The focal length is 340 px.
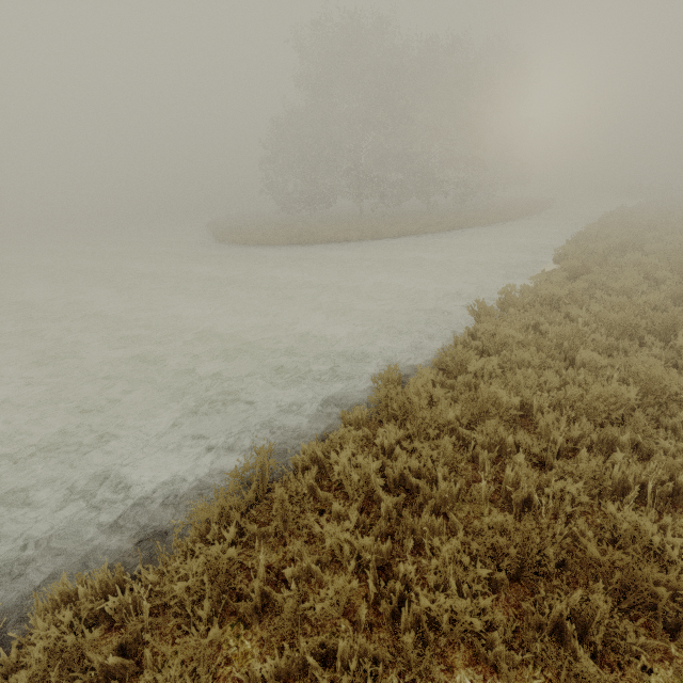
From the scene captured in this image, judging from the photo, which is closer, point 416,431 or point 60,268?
point 416,431

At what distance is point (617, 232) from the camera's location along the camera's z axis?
53.3ft

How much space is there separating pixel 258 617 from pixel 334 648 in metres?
0.70

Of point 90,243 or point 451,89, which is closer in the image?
point 451,89

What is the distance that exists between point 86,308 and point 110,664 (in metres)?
13.4

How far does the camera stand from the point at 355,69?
95.5 ft

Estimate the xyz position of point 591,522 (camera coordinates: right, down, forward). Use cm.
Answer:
(250, 181, 341)

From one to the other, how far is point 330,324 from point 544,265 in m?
9.67

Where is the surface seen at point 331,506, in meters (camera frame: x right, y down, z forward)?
(-0.11, 1.79, 3.72)

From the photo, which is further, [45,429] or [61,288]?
[61,288]

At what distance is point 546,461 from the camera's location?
3.99m

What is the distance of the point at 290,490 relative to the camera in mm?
3631

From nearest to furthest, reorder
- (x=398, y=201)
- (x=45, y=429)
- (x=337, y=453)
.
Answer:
(x=337, y=453) → (x=45, y=429) → (x=398, y=201)

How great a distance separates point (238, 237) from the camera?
85.0 feet

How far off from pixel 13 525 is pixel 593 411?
733cm

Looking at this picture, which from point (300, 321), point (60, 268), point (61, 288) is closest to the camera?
point (300, 321)

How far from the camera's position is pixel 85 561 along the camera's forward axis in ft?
11.3

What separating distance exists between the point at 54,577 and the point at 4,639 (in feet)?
1.70

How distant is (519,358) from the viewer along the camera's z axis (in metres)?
5.79

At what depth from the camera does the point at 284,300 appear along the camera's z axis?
1234 centimetres

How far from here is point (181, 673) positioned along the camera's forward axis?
2381 mm

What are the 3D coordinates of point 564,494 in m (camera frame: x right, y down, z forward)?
(2.22, 1.53, 3.41)
